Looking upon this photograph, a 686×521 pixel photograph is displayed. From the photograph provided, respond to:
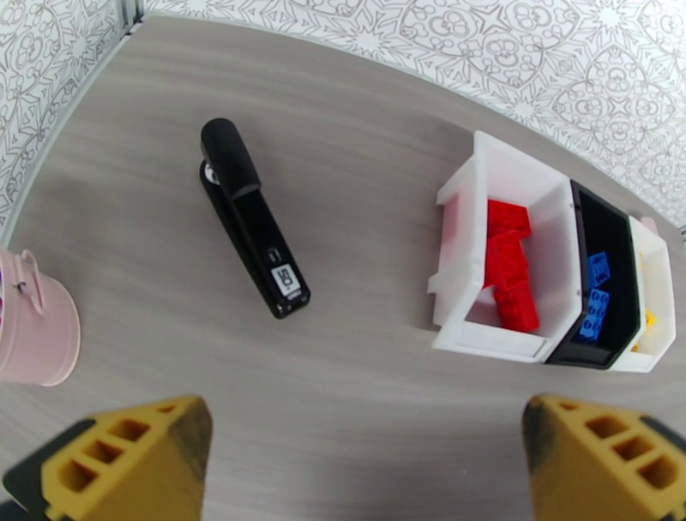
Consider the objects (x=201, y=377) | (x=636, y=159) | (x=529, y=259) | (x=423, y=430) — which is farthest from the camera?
(x=636, y=159)

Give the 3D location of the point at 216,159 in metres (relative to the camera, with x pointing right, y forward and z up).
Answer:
(-0.098, 0.224, 0.061)

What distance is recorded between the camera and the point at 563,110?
0.432 meters

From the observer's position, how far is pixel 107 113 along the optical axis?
0.891 ft

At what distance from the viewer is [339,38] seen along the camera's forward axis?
15.76 inches

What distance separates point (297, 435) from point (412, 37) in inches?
17.50

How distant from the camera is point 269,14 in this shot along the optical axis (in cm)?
37.1

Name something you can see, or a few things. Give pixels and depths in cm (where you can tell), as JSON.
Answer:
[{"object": "pink cup", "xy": [30, 321]}, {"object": "black tray", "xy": [606, 224], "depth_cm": 34.7}]

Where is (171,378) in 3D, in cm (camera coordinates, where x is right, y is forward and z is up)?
(-14.1, 22.3, -9.6)

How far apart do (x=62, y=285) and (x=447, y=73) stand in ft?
1.641

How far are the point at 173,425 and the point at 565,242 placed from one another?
0.329m

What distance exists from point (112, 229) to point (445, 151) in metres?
0.341

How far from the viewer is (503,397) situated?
297mm

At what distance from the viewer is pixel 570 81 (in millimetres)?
381

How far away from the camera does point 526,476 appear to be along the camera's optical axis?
0.273m

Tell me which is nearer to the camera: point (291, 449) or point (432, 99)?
point (291, 449)

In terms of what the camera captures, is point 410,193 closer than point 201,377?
No

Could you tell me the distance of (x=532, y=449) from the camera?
82 mm
